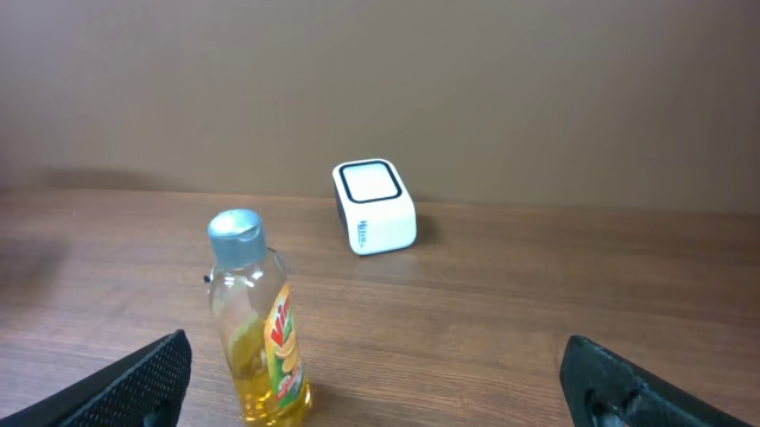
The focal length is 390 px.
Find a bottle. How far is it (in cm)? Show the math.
Position in the image: (249, 291)
Edges: (218, 327), (291, 312)
Apparent size = √((291 − 218)² + (327 − 312)²) = 75 px
Physical size ≈ 4.4 cm
Distance from the camera = focal length × physical size ÷ apparent size = 390 × 4.4 ÷ 75 = 22.9 cm
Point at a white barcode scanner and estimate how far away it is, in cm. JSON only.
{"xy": [375, 205], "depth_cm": 48.3}
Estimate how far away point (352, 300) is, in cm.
41.3
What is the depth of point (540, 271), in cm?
44.5
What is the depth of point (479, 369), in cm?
32.2
